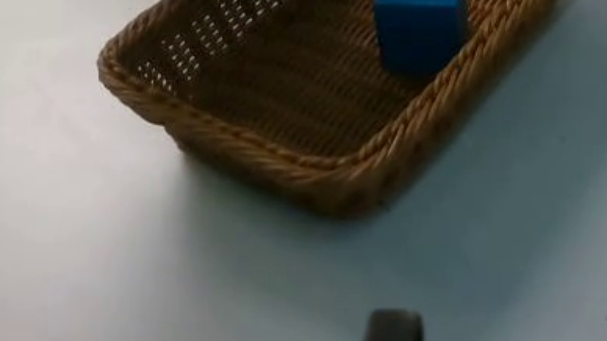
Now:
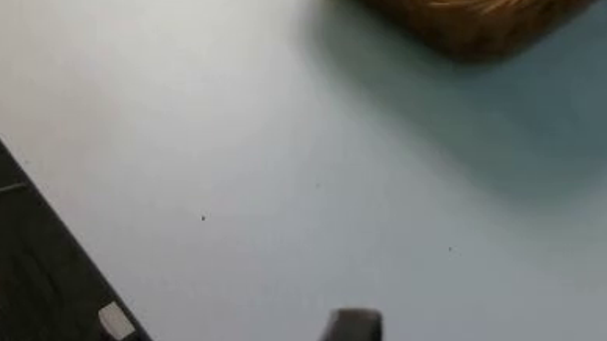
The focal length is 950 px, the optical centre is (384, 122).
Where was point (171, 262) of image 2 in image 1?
out of view
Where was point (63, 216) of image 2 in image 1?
out of view
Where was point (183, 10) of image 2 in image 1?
[42, 221]
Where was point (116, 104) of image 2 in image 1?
out of view
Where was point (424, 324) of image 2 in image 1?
out of view
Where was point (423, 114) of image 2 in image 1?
[310, 289]
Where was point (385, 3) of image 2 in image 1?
[252, 177]
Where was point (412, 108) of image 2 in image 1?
[298, 284]
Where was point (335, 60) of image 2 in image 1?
[210, 246]
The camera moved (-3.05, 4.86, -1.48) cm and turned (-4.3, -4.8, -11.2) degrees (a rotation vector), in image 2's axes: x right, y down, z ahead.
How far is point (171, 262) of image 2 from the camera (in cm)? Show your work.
In image 1: out of view, so can't triangulate
Depth ≈ 45.2 cm
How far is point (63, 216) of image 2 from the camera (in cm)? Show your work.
In image 1: out of view, so can't triangulate
Depth ≈ 47.2 cm
